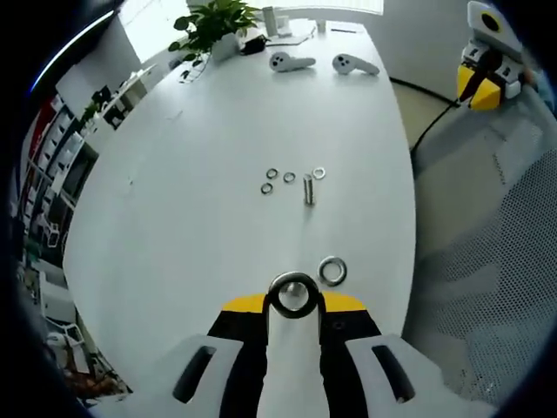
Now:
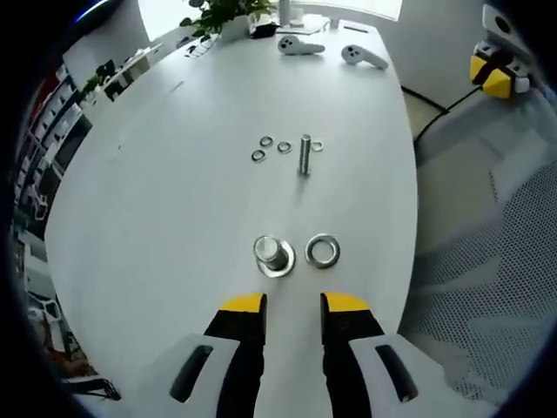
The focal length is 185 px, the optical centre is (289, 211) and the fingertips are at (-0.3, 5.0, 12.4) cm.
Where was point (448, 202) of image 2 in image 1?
[445, 210]
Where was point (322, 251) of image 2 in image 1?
[331, 271]
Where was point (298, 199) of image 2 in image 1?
[306, 227]
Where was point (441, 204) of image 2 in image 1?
[439, 212]
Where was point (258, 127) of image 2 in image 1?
[261, 155]
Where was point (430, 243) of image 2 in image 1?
[430, 249]
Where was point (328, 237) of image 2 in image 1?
[337, 259]
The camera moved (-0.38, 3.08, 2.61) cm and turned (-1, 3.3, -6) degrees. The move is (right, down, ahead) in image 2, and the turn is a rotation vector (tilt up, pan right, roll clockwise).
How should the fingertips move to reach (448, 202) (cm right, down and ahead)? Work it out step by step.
Match in image 1: (445, 210)
Lens distortion: too large to triangulate
Depth ≈ 17.9 cm
Right of the camera ≈ 21.3 cm
Down from the camera ≈ -1.3 cm
From the fingertips = (right, down, depth) - fingertips = (21.3, -1.3, 17.9) - (-0.3, 5.0, 12.4) = (21.6, -6.3, 5.5) cm
Is that point where the fingertips would close? no
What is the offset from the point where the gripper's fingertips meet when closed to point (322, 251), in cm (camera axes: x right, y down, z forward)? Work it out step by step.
Match in image 1: (331, 271)
Lens distortion: too large to triangulate
Depth ≈ 18.4 cm
Right of the camera = (x - centre x) × depth / focal length = (322 - 289) × 18.4 / 185 = 3.3 cm
Down from the camera = (y - centre y) × depth / focal length = (251 - 211) × 18.4 / 185 = 4.0 cm
From the fingertips = (right, down, depth) - fingertips = (3.3, 4.0, 18.4) - (-0.3, 5.0, 12.4) = (3.6, -1.0, 6.0) cm
Is that point where the fingertips would close? no
